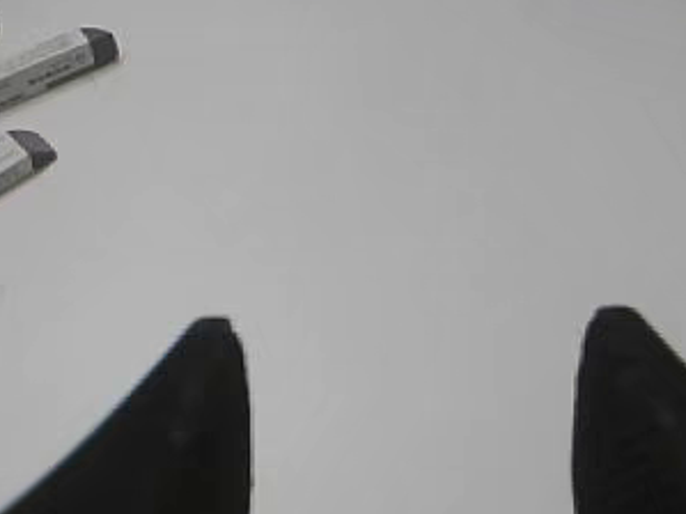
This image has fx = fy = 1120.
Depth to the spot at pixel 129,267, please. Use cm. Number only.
39.8
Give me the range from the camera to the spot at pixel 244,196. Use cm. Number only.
41.4
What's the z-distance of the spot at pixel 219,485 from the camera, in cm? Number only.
10.6
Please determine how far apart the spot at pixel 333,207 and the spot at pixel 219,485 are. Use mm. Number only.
307
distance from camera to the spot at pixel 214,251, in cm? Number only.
40.1
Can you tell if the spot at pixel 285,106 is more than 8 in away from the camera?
Yep
